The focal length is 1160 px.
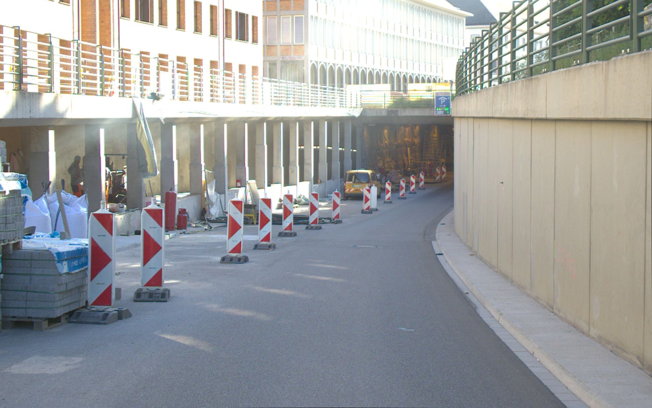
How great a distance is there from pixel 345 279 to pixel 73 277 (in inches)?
290

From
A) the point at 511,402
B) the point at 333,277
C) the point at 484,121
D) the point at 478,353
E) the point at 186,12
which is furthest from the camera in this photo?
the point at 186,12

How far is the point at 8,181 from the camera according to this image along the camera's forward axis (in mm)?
11319

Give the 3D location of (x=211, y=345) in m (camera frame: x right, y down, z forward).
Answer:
(-1.08, 1.38, 11.11)

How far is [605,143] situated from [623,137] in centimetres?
71

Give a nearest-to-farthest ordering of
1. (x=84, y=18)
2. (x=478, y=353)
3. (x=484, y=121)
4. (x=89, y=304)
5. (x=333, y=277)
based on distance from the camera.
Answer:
(x=478, y=353) → (x=89, y=304) → (x=333, y=277) → (x=484, y=121) → (x=84, y=18)

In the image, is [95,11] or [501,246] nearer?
[501,246]

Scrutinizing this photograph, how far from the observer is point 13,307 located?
11732mm

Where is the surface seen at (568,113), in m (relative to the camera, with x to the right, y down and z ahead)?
(2.49, -0.87, 11.83)

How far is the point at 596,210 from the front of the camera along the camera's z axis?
10.8 m

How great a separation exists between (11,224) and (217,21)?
68.6 metres

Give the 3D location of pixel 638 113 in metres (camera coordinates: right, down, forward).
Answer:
(2.37, -0.65, 8.76)

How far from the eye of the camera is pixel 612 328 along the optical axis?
10.2 meters

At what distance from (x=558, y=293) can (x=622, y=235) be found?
3315mm

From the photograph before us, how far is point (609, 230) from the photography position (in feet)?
33.7

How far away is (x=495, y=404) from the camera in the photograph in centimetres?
821

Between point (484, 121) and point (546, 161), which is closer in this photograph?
point (546, 161)

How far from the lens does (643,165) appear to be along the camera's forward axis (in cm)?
907

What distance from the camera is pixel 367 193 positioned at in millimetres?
67893

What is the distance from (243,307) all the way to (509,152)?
5.95 metres

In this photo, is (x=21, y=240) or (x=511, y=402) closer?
(x=511, y=402)

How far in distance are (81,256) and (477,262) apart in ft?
34.6

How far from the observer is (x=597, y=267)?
10.8 metres
